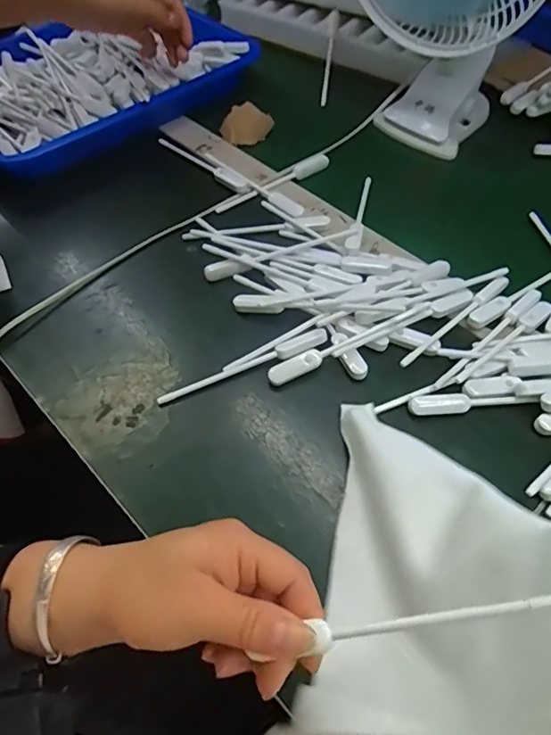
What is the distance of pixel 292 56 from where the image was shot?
647 millimetres

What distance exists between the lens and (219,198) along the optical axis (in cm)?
54.7

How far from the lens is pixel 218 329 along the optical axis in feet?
1.44

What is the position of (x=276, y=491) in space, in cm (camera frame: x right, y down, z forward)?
(0.1, 8.5, 35.6)

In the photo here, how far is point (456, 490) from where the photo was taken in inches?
12.24

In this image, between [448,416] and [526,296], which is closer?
[448,416]

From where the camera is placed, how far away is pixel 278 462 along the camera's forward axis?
0.37 metres

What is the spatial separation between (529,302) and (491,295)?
0.03 metres

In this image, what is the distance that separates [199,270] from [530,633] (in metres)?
0.37

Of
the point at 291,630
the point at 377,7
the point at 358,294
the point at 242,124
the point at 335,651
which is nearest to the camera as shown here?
the point at 291,630

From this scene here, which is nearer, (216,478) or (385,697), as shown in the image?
(385,697)

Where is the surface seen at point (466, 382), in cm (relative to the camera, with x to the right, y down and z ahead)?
(14.6, 1.1, 39.7)

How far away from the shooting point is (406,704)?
0.890 ft

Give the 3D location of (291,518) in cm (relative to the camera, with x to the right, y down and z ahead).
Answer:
(1.1, 10.1, 34.7)

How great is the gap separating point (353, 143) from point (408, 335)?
27.8 centimetres

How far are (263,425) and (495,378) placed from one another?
0.591ft

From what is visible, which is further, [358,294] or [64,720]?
[358,294]

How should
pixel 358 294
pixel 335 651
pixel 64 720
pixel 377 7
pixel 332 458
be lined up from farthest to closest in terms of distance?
1. pixel 377 7
2. pixel 358 294
3. pixel 332 458
4. pixel 335 651
5. pixel 64 720

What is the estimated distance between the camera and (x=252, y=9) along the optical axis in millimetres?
763

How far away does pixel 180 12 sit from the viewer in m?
0.54

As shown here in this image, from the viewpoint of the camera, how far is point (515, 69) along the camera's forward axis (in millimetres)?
643

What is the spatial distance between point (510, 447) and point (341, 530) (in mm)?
150

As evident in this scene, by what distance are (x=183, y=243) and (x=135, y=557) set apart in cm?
32.5
